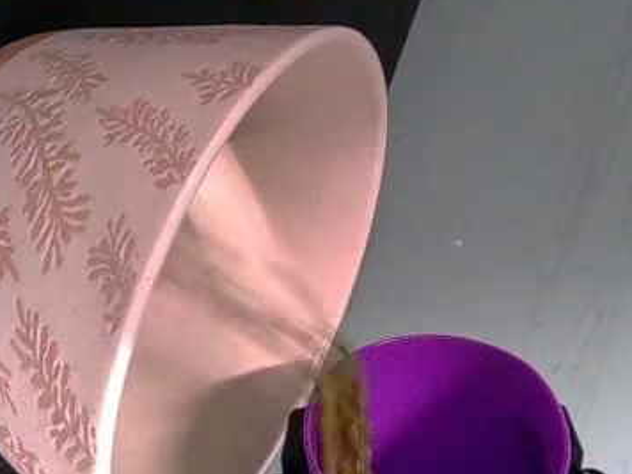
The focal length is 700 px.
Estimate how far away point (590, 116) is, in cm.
73.0
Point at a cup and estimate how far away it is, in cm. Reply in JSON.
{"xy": [125, 215], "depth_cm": 11.9}
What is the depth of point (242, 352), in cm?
22.6
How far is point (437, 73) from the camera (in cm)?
77.3
